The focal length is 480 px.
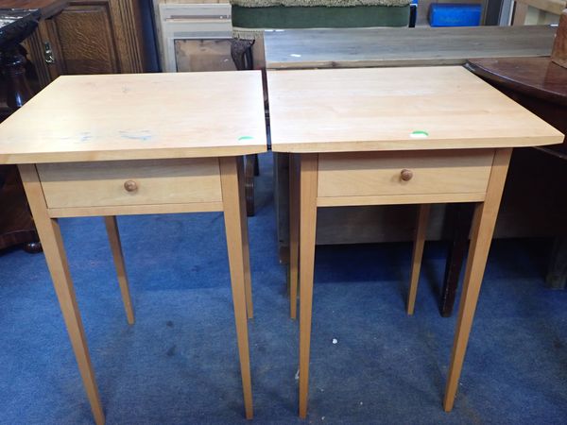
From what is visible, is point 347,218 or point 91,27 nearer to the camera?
point 347,218

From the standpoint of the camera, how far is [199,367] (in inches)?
49.7

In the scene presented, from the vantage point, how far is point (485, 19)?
9.52 ft

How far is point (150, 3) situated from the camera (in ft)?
9.30

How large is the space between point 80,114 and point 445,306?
109 cm

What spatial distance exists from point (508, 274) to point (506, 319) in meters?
0.24

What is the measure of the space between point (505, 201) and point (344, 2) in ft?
3.79

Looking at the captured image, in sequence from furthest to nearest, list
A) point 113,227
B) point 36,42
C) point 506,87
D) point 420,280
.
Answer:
point 36,42, point 420,280, point 113,227, point 506,87

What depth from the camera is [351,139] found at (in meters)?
0.78

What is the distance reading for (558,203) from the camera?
1.42 metres

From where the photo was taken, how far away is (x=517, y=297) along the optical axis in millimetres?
1496

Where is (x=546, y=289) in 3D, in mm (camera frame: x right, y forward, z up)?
(843, 1529, -247)

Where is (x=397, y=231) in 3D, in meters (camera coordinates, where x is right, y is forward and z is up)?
(0.35, 1.49, -0.06)

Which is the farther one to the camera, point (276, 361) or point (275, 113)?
point (276, 361)

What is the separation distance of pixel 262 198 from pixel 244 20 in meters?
0.75

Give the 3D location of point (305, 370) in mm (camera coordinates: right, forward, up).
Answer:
(49, 1060, -351)

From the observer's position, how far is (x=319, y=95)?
99cm

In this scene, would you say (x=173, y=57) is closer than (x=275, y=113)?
No

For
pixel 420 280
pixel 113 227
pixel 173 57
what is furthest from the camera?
pixel 173 57

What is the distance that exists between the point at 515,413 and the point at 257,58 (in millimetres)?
1636

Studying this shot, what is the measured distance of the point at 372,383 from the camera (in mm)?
1212

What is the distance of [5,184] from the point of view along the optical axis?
202 centimetres

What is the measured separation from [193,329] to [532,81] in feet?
3.53
